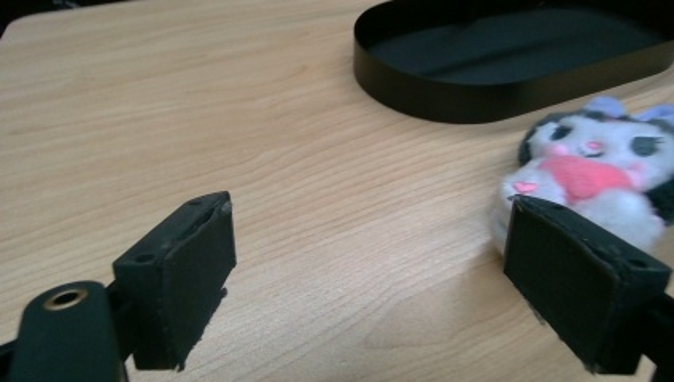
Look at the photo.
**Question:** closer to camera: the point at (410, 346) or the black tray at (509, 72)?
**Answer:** The point at (410, 346).

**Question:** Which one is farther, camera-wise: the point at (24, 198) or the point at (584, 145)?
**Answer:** The point at (24, 198).

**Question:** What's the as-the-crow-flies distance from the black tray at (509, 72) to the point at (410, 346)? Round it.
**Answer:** 24 cm.

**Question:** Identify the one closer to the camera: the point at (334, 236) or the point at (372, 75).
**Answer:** The point at (334, 236).

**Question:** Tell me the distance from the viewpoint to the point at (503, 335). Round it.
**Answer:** 14 cm.

